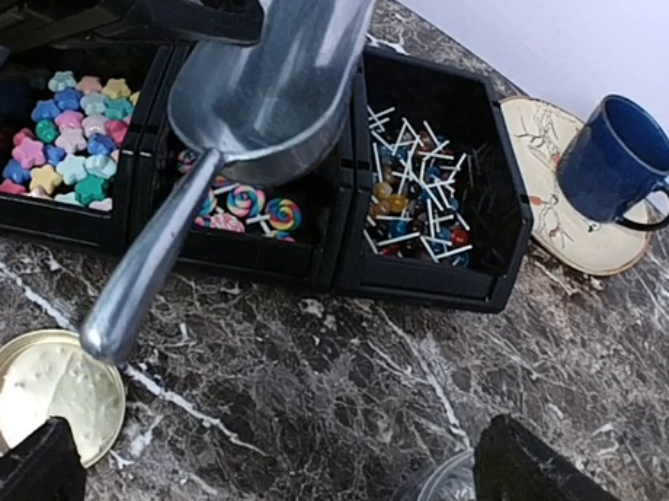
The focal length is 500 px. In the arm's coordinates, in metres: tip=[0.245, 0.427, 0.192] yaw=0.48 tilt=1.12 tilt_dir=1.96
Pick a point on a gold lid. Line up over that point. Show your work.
Gold lid: at (51, 394)
Where the gripper would land: (217, 499)
Offset right in the picture: about -0.098 m
Offset up in the picture: about 0.049 m
Picture right, in the arm's axes = (cos(yaw), sin(yaw)) = (cos(0.48), sin(0.48)) = (0.887, 0.462)
Picture up, in the arm's axes = (-sin(yaw), cos(yaw)) = (-0.462, 0.887)
Move = offset right * picture right + offset up * picture up = -0.098 * (0.887, 0.462) + 0.049 * (-0.462, 0.887) = (-0.110, -0.002) m
New position = tip + move = (0.245, 0.427) + (-0.110, -0.002) = (0.135, 0.425) m
Length of the move = sqrt((-0.110)^2 + (-0.002)^2) = 0.110 m
Lined up before moving (within 0.02 m)? 0.110 >= 0.02, so no
